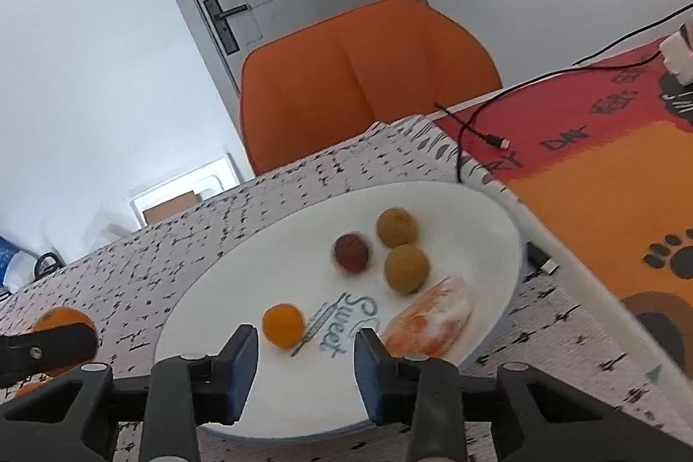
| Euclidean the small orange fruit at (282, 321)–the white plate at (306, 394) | 5 cm. |
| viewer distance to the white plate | 22 cm. |
